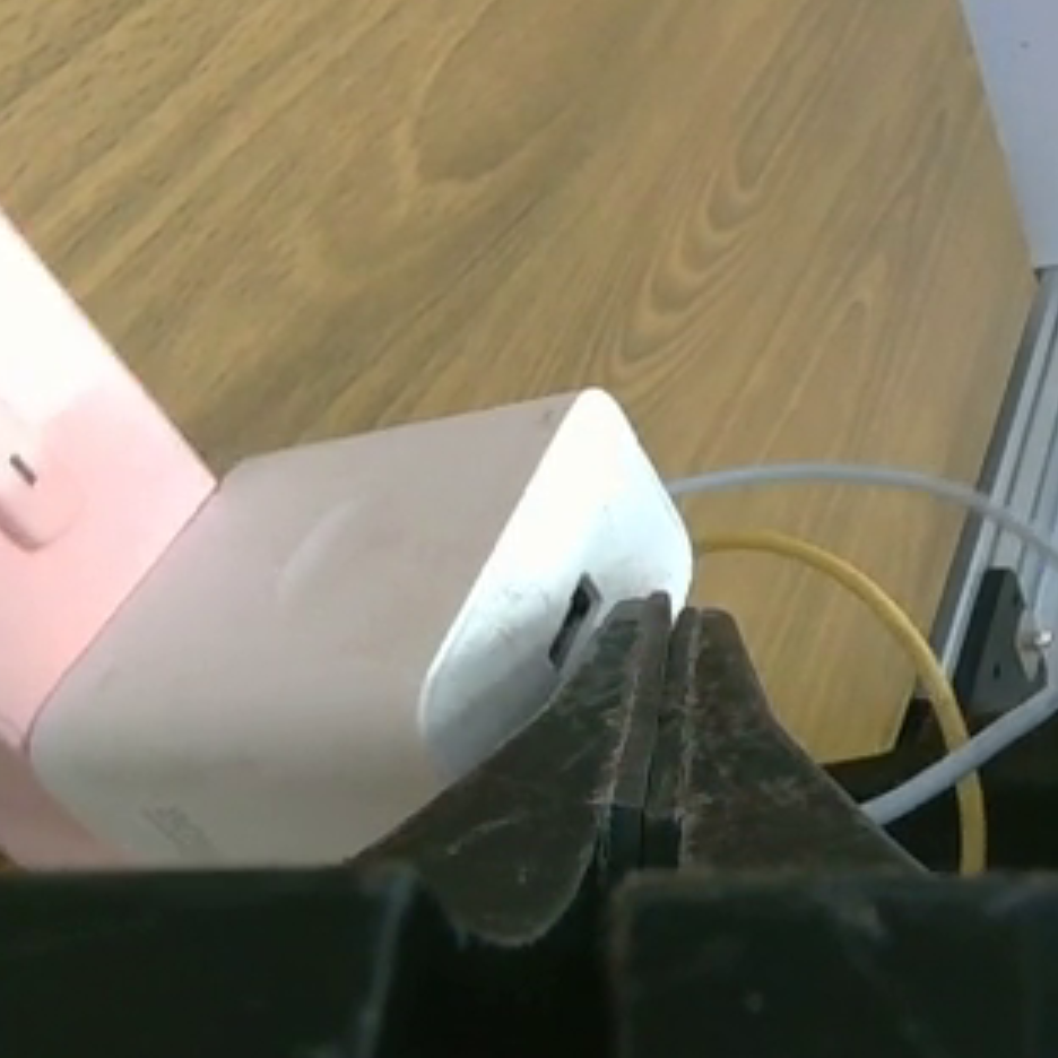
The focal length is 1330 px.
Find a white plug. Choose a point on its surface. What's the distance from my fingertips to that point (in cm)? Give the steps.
Where the fingertips would meet: at (669, 628), depth ~ 14.9 cm
White plug: at (384, 598), depth ~ 13.3 cm
Ahead = object depth - fingertip depth = 13.3 - 14.9 = -1.6 cm
Right of the fingertips ~ -2.8 cm
Down from the fingertips ~ -0.5 cm
Straight-line distance = sqrt(ahead**2 + right**2 + down**2) = sqrt((-1.6)**2 + (-2.8)**2 + (-0.5)**2) = 3.3 cm
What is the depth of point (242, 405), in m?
0.213
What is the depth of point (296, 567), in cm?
14.4
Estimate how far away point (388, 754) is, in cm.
12.0
